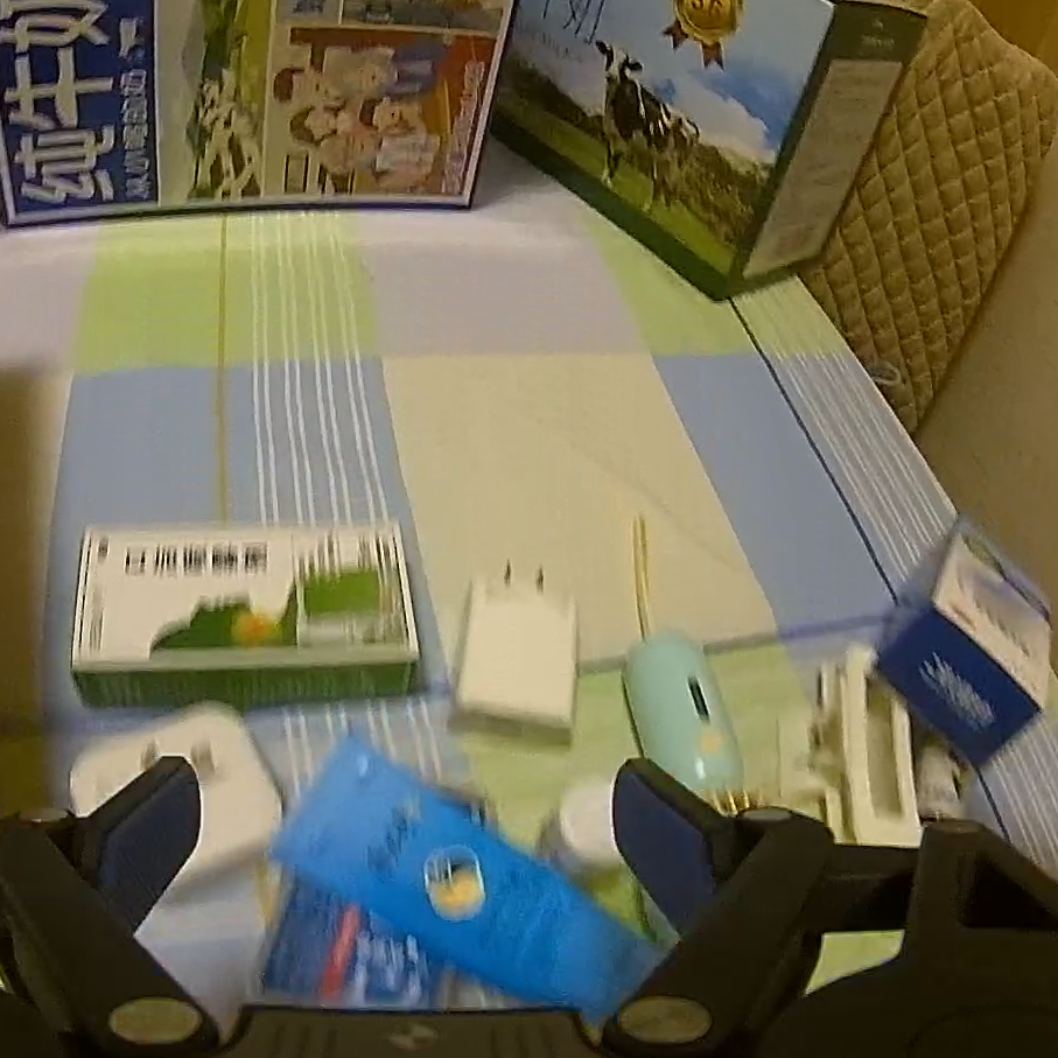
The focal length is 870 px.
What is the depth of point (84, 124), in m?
0.396
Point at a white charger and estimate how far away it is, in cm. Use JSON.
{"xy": [515, 660], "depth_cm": 29.5}
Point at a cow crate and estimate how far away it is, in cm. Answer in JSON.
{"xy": [701, 89], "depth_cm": 41.4}
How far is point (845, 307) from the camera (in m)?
0.739
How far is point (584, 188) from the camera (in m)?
0.524
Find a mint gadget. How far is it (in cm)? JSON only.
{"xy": [679, 705], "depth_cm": 28.8}
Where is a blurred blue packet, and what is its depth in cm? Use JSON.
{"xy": [445, 891], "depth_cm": 23.2}
